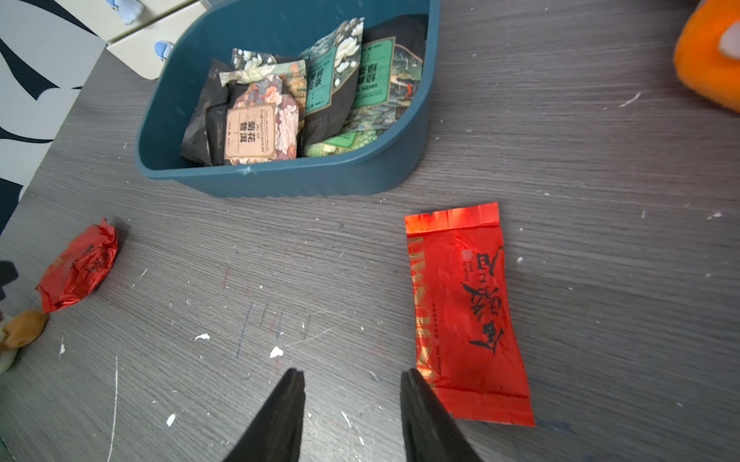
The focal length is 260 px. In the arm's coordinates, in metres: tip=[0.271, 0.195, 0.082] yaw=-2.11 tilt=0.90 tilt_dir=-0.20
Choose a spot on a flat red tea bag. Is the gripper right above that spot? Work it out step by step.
Flat red tea bag: pixel (465, 320)
Spot straight below the gripper: (404, 365)
Gap right in the image ≈ 0.038 m
Gap up in the image ≈ 0.023 m
Image right, in the arm's axes = (cos(yaw), sin(yaw)) = (cos(-2.11), sin(-2.11)) = (-0.513, -0.858)
Image up, in the arm's axes = (-sin(yaw), cos(yaw)) = (0.858, -0.513)
Move = gap right × image right + gap up × image up = 0.038 × (-0.513, -0.858) + 0.023 × (0.858, -0.513) = (0.000, -0.044) m
Goal = tip + move = (0.271, 0.195) + (0.000, -0.044) = (0.271, 0.151) m
Distance to move = √(0.000² + (-0.044)²) = 0.044 m
Lined up (within 0.02 m)? 0.044 ≥ 0.02, so no
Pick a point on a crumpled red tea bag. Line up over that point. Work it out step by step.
Crumpled red tea bag: pixel (78, 268)
Spot straight below the gripper: (404, 365)
Gap right in the image ≈ -0.329 m
Gap up in the image ≈ 0.074 m
Image right, in the arm's axes = (cos(yaw), sin(yaw)) = (cos(-2.11), sin(-2.11)) = (-0.513, -0.858)
Image up, in the arm's axes = (-sin(yaw), cos(yaw)) = (0.858, -0.513)
Move = gap right × image right + gap up × image up = -0.329 × (-0.513, -0.858) + 0.074 × (0.858, -0.513) = (0.232, 0.244) m
Goal = tip + move = (0.271, 0.195) + (0.232, 0.244) = (0.503, 0.439) m
Distance to move = √(0.232² + 0.244²) = 0.337 m
Lined up before the move (within 0.02 m)? 0.337 ≥ 0.02, so no
